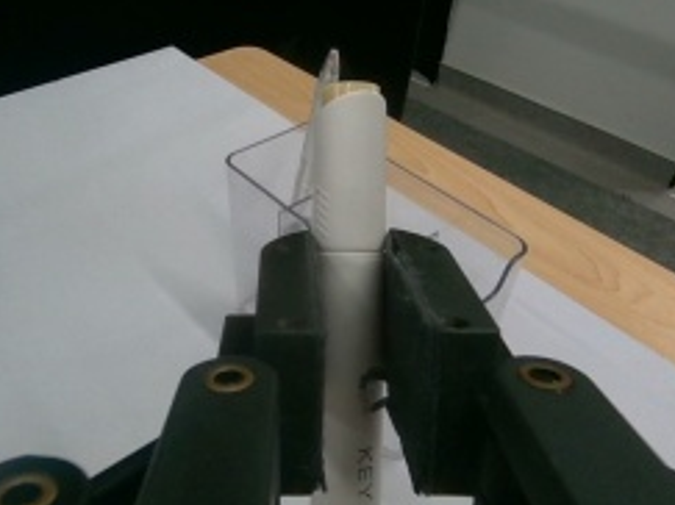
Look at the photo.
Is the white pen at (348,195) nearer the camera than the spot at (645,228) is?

Yep.

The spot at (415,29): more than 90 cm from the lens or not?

Yep.

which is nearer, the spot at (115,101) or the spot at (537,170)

The spot at (115,101), I think.

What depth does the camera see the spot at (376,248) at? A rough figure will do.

10 cm, roughly.

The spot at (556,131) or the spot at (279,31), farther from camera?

The spot at (556,131) is the more distant one.

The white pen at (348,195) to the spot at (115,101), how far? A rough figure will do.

Close to 47 cm.

